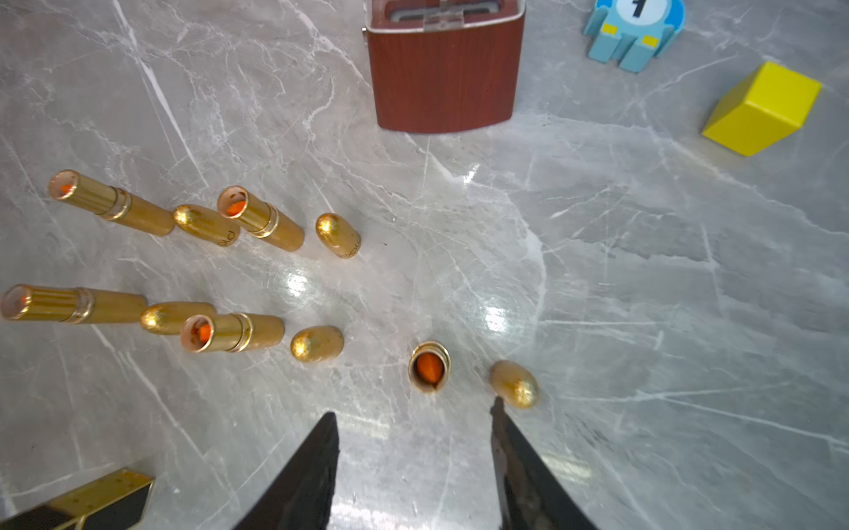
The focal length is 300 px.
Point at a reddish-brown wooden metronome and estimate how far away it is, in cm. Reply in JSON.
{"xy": [445, 77], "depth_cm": 17.7}
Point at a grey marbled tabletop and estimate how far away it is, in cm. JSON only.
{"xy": [644, 275], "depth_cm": 17.6}
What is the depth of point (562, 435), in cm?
16.3
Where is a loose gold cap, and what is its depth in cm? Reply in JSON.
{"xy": [337, 236], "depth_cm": 16.7}
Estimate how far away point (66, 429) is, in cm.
19.0
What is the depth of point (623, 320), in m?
0.172
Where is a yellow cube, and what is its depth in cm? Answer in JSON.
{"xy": [763, 107], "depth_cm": 16.0}
